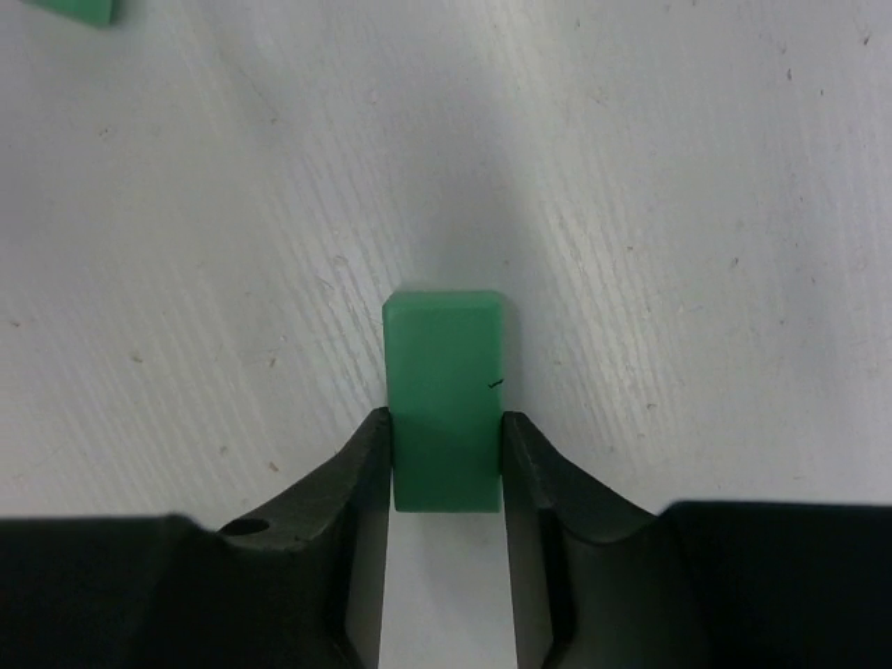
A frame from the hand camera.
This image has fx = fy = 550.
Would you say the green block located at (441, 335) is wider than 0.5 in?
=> Yes.
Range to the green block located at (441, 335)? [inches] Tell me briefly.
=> It's about 5.3 in away.
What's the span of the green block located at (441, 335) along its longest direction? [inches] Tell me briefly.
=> close to 2.3 in
